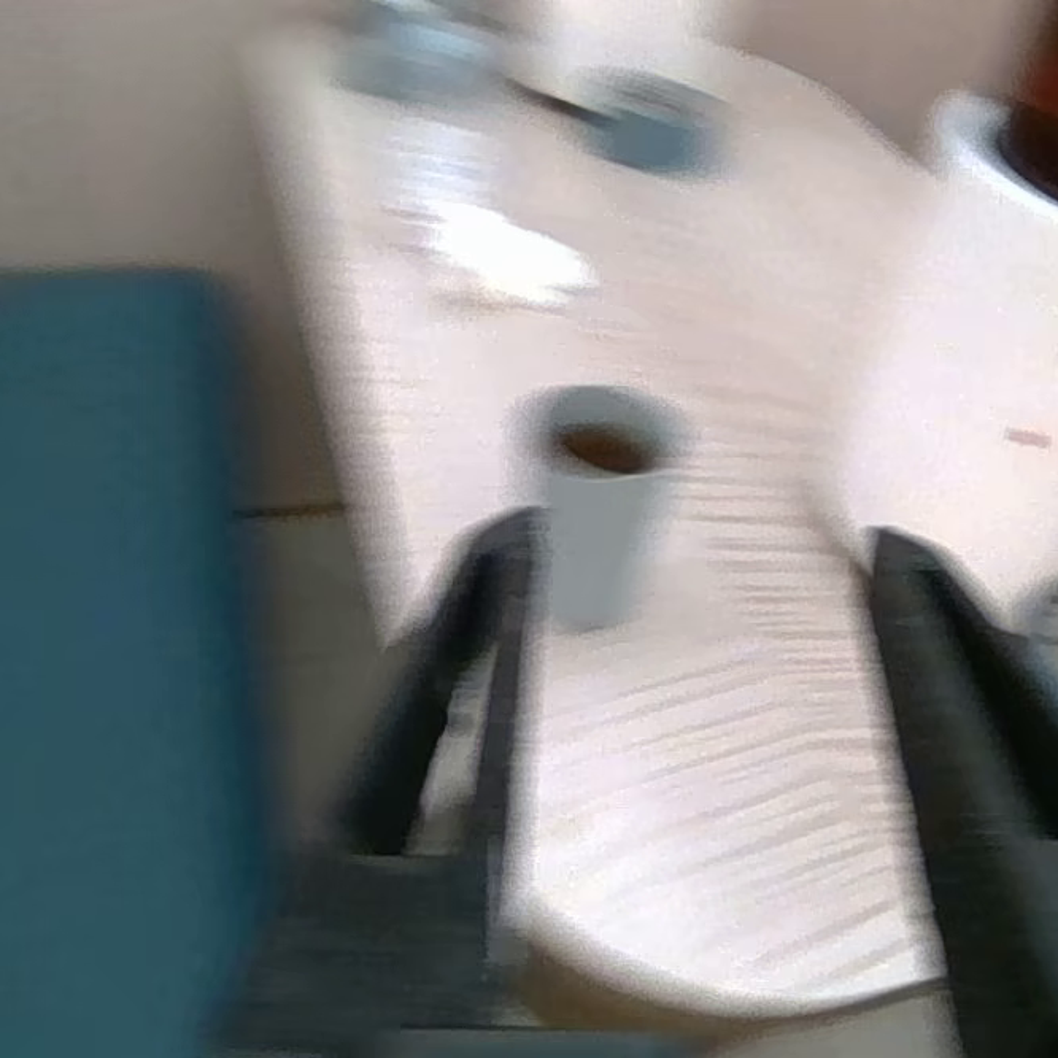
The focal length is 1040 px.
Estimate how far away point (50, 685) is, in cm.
81.9
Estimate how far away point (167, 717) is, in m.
0.810
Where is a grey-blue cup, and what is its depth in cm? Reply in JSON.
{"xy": [599, 502], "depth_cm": 49.2}
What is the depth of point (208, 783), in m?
0.773
